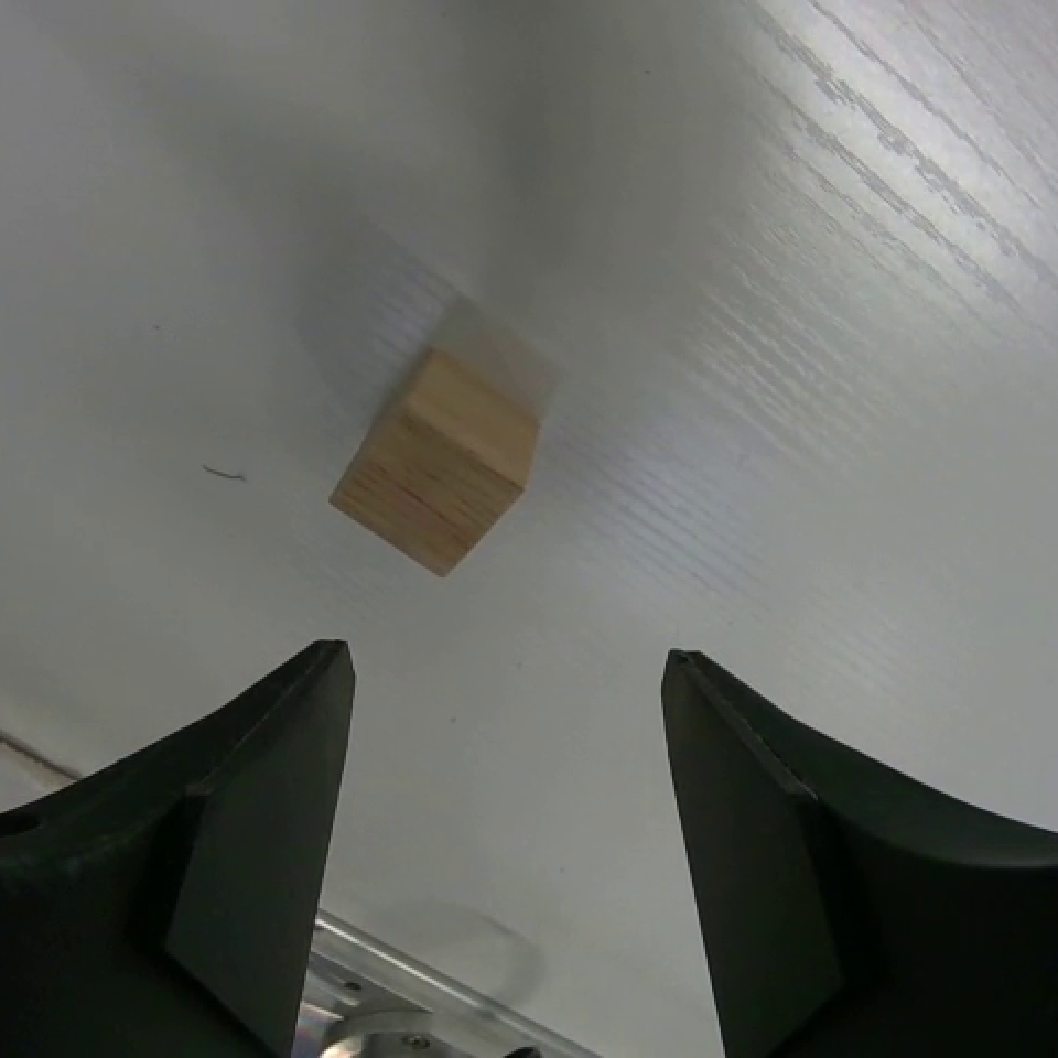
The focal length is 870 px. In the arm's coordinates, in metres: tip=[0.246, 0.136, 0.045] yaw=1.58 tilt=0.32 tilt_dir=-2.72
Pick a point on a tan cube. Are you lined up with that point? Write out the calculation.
Tan cube: pixel (439, 468)
Going straight down, the gripper lands at: (537, 491)
Error right in the image ≈ -0.016 m
Error up in the image ≈ 0.020 m
Image right, in the arm's axes = (cos(yaw), sin(yaw)) = (cos(1.58), sin(1.58)) = (-0.009, 1.000)
Image up, in the arm's axes = (-sin(yaw), cos(yaw)) = (-1.000, -0.009)
Move = error right * image right + error up * image up = -0.016 * (-0.009, 1.000) + 0.020 * (-1.000, -0.009) = (-0.020, -0.016) m
Target = tip + move = (0.246, 0.136) + (-0.020, -0.016) = (0.226, 0.120) m
Distance to move = sqrt((-0.020)^2 + (-0.016)^2) = 0.026 m
Lined up (within 0.02 m)? 0.026 >= 0.02, so no
